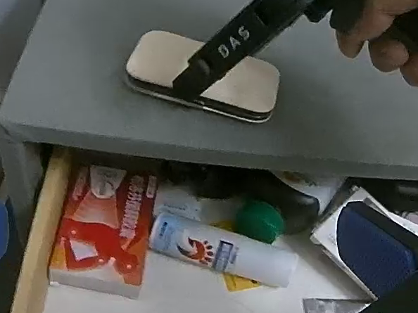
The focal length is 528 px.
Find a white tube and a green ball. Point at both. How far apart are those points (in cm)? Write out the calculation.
White tube: at (227, 248), depth ~ 41.6 cm
Green ball: at (256, 219), depth ~ 43.1 cm
Offset across the image ~ 3.2 cm
Depth offset = 43.1 - 41.6 = 1.5 cm
Total distance = sqrt(offset across the image**2 + depth offset**2) = sqrt(3.2**2 + 1.5**2) = 3.5 cm
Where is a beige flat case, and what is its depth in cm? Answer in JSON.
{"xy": [157, 54], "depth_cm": 40.0}
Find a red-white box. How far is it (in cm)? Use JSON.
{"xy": [102, 232], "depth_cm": 42.1}
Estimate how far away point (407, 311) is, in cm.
6.9
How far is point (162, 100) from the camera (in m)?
0.384
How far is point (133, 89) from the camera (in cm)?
38.8
